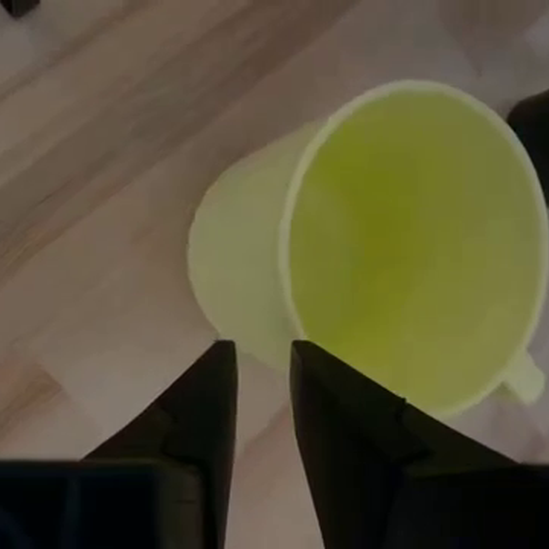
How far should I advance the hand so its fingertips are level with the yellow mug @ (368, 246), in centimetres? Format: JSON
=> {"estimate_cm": 8.7}
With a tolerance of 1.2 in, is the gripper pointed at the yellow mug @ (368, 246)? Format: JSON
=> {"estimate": false}
